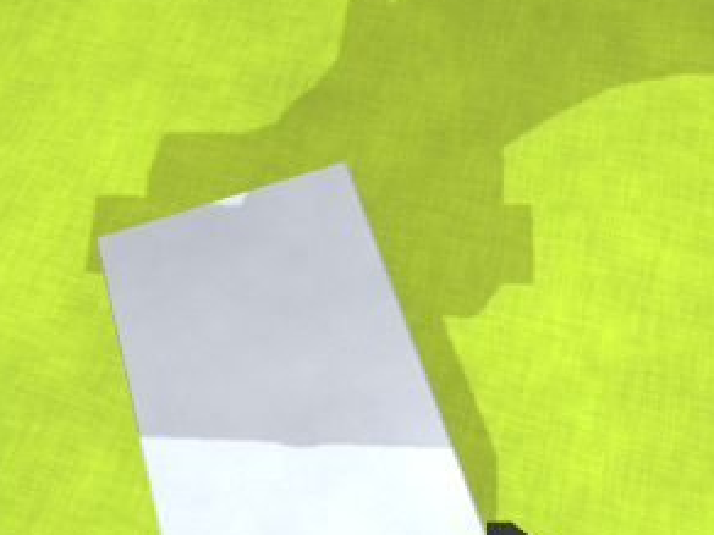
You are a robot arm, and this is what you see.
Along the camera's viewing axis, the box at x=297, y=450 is 20 cm out.
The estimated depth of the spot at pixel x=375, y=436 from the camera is 20 cm.
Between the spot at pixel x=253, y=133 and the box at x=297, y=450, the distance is 13 cm.
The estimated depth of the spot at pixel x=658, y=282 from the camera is 26 cm.
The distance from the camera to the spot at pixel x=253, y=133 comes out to 28 cm.
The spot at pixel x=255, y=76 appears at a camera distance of 29 cm.
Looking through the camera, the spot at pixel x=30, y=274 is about 27 cm away.
